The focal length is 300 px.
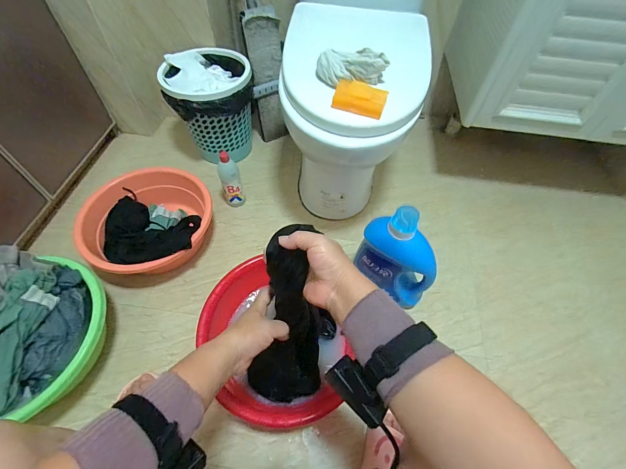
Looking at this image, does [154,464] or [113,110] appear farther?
[113,110]

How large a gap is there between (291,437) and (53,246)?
2.845ft

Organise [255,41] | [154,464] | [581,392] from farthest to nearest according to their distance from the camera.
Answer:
[255,41]
[581,392]
[154,464]

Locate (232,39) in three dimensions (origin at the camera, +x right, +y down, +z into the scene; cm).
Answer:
(-27.7, -67.6, 105.2)

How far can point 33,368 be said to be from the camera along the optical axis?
1.983 feet

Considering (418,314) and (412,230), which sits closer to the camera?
(412,230)

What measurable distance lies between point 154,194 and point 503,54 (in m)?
0.993

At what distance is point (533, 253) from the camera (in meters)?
0.901

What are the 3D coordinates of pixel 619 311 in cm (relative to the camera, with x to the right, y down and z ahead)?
(80.4, 20.3, 79.4)

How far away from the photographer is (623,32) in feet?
2.108

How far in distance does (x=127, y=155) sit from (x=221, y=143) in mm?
379

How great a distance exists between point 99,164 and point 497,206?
1.337 meters

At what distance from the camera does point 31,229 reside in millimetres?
865

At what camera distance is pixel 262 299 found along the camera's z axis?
0.460 m

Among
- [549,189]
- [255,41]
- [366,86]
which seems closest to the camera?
[366,86]

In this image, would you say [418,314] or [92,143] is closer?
[418,314]

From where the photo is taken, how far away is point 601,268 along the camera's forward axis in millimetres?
873

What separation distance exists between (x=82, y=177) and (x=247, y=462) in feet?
3.221

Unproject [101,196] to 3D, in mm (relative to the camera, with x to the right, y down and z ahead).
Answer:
(-575, -103, 826)

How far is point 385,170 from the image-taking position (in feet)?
3.485

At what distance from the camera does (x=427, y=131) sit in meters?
1.162

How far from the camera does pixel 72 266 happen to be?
71.0 centimetres

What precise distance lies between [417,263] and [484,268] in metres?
0.305
